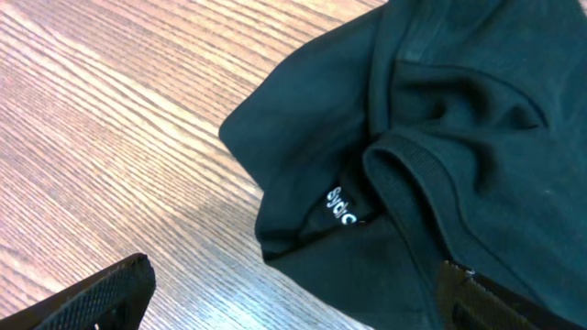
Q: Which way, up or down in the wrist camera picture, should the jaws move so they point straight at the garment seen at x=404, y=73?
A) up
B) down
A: A) up
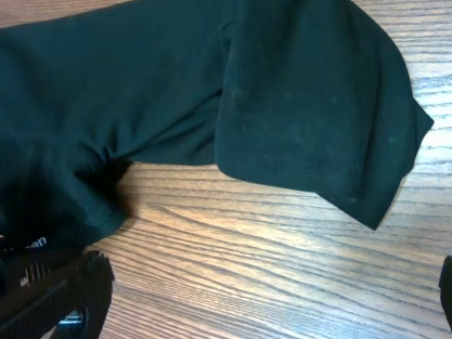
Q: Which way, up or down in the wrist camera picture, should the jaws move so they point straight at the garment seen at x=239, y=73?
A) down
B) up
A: B) up
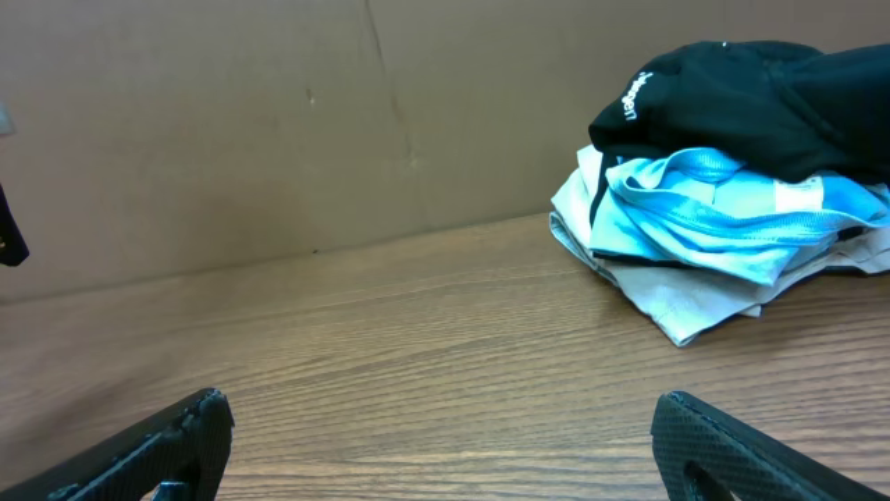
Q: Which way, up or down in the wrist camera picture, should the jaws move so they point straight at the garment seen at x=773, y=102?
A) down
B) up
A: B) up
